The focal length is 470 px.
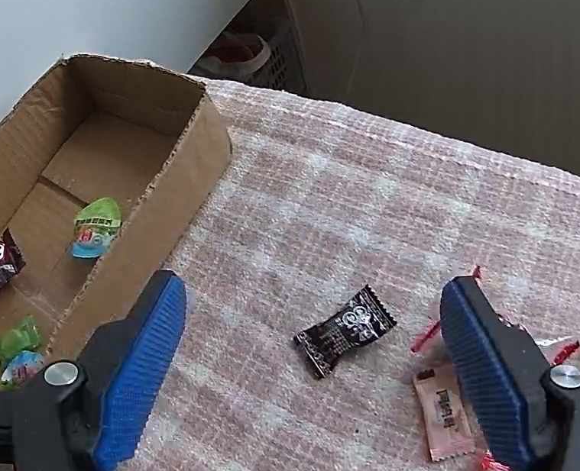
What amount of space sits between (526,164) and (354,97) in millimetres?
615

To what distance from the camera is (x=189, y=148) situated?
26.6 centimetres

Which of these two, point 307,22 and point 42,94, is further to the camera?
point 307,22

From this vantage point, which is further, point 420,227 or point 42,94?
point 42,94

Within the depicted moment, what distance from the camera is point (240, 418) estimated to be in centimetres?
24.2

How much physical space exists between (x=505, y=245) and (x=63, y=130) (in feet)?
1.132

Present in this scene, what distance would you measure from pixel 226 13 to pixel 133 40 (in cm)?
17.4

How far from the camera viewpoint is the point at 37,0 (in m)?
0.348

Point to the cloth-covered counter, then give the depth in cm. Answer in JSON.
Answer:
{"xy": [536, 213], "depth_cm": 25.6}

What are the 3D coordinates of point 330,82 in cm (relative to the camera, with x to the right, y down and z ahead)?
(7.6, -28.8, 85.3)

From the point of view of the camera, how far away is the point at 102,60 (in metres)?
0.316

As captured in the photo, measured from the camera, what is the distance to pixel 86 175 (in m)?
0.340

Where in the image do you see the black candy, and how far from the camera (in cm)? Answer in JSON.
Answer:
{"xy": [345, 330], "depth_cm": 24.4}

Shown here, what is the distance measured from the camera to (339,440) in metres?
0.227

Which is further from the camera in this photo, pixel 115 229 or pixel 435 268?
pixel 115 229

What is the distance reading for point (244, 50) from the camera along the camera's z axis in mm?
726

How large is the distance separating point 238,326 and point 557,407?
21.2cm

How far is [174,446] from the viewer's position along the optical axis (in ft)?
0.785

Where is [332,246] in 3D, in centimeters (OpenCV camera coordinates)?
(2.5, 0.6, 27.8)
